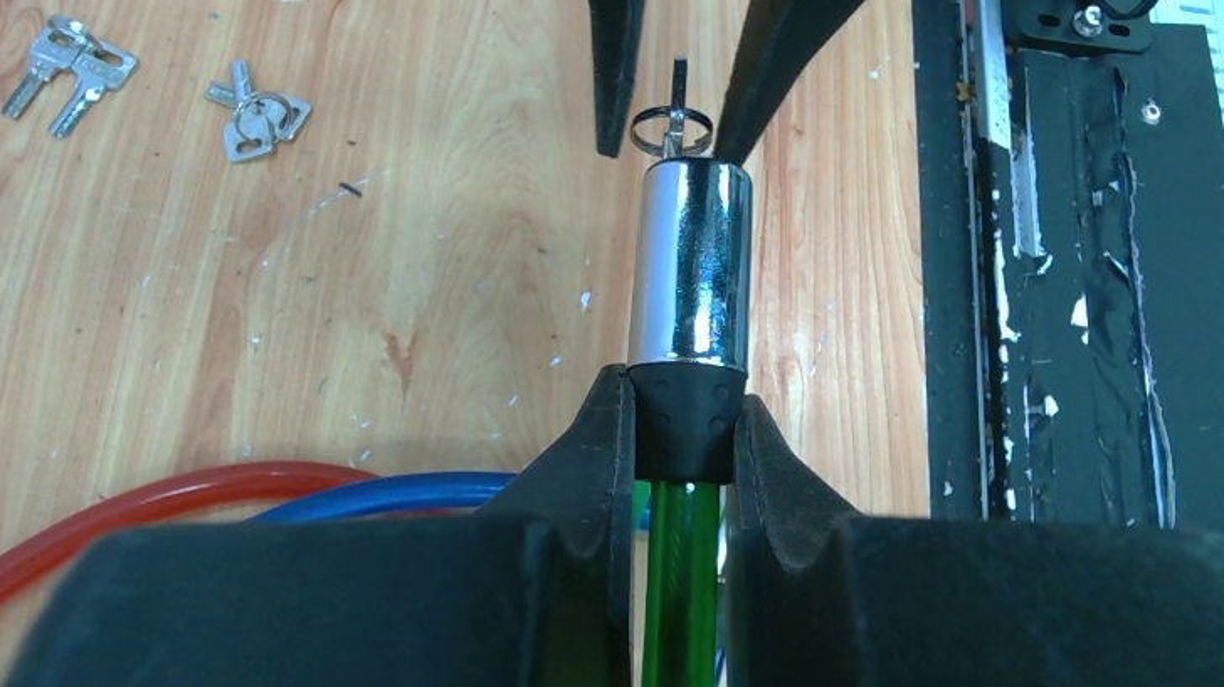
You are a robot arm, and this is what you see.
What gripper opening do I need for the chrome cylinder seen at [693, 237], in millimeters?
Roughly 20 millimeters.
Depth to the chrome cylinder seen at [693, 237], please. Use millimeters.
Roughly 126 millimeters.
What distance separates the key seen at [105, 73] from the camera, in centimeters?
Roughly 27.7 centimeters.
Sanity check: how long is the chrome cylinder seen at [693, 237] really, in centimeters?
Roughly 3.7 centimeters.
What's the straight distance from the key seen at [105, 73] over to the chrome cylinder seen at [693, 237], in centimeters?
Roughly 28.5 centimeters.
